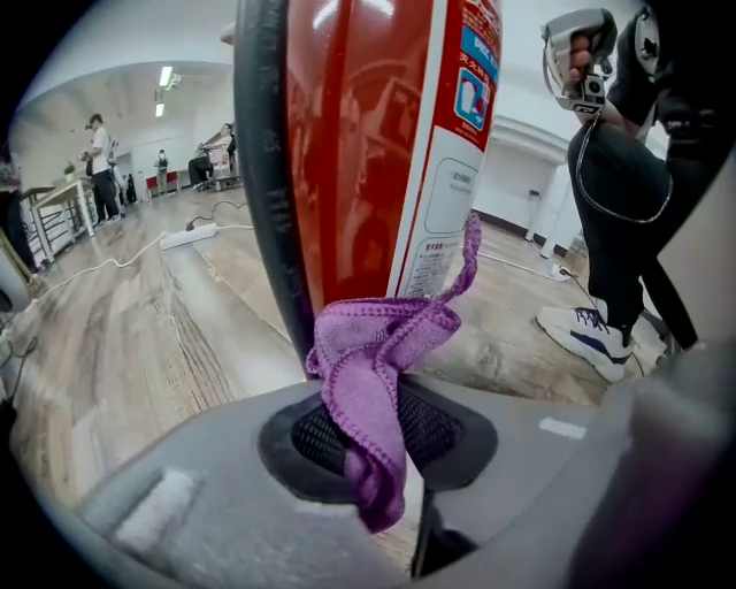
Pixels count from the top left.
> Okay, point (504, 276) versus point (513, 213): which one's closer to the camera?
It looks like point (504, 276) is nearer.
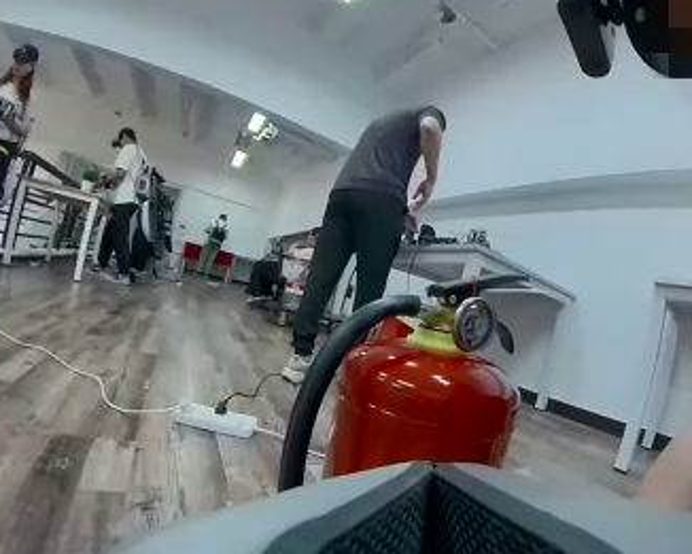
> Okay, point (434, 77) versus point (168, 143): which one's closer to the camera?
It looks like point (434, 77) is nearer.
